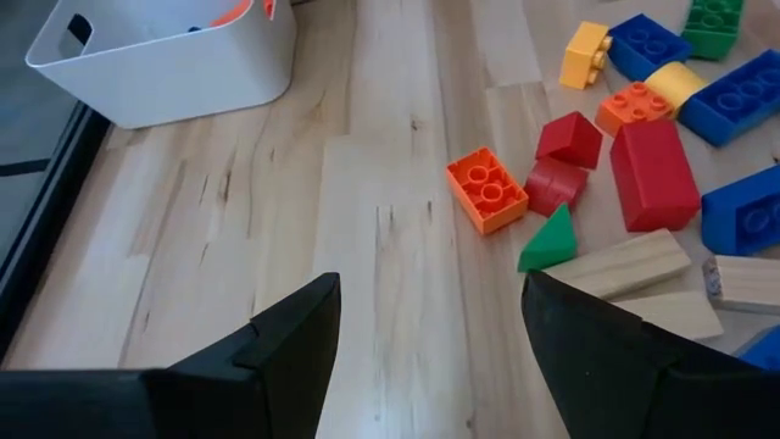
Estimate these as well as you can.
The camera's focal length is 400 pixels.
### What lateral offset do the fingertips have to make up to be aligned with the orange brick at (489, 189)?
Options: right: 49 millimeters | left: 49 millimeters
right: 49 millimeters

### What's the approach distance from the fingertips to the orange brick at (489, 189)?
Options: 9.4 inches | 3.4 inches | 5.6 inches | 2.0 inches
5.6 inches

